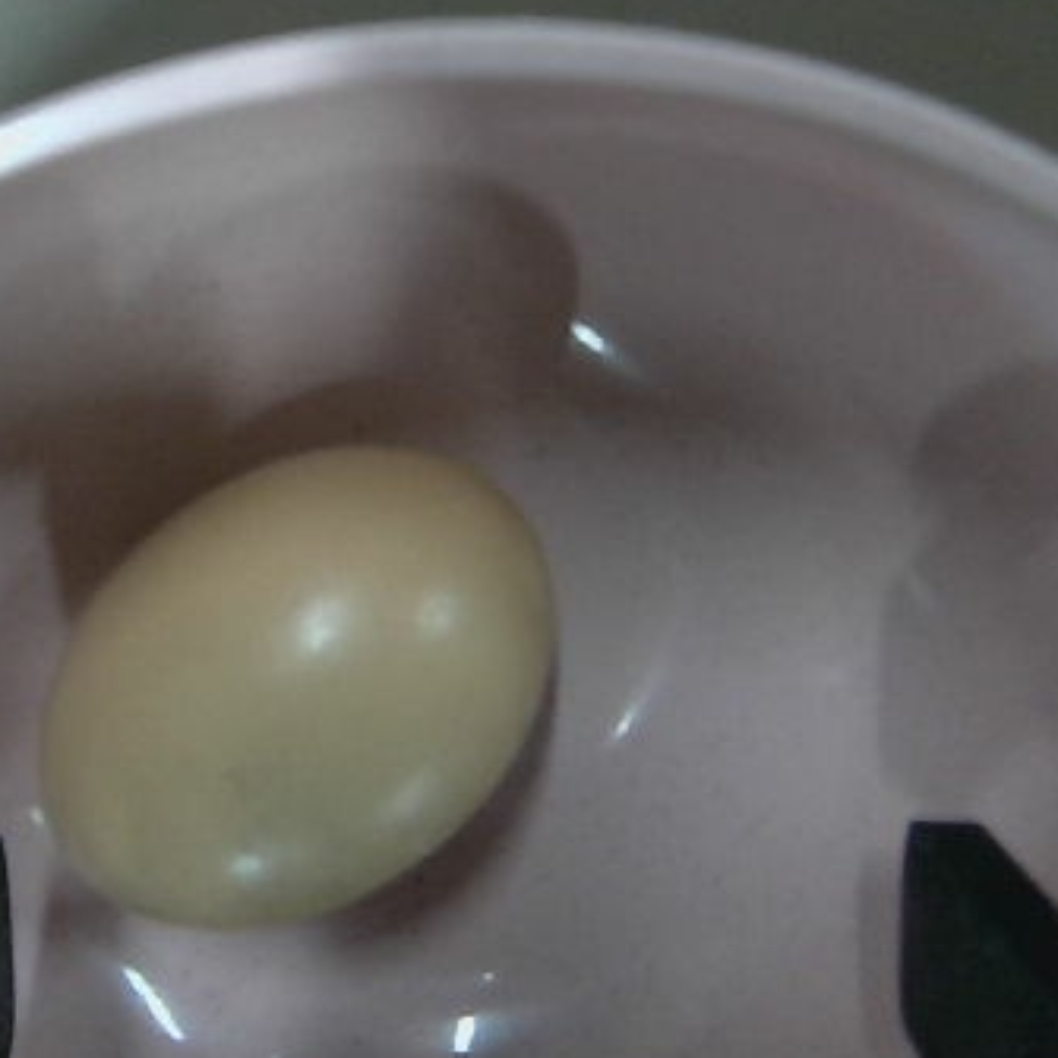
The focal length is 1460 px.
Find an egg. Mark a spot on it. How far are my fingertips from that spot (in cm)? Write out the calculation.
Where the fingertips would meet: at (444, 868), depth ≈ 16.0 cm
Egg: at (298, 686), depth ≈ 13.6 cm
Ahead = object depth − fingertip depth = 13.6 − 16.0 = -2.4 cm
Right of the fingertips ≈ -1.5 cm
Down from the fingertips ≈ -2.6 cm
Total distance = √(ahead² + right² + down²) = √((-2.4)² + (-1.5)² + (-2.6)²) = 3.8 cm
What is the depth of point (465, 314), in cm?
15.5
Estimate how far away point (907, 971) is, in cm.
14.6
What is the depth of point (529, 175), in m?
0.135
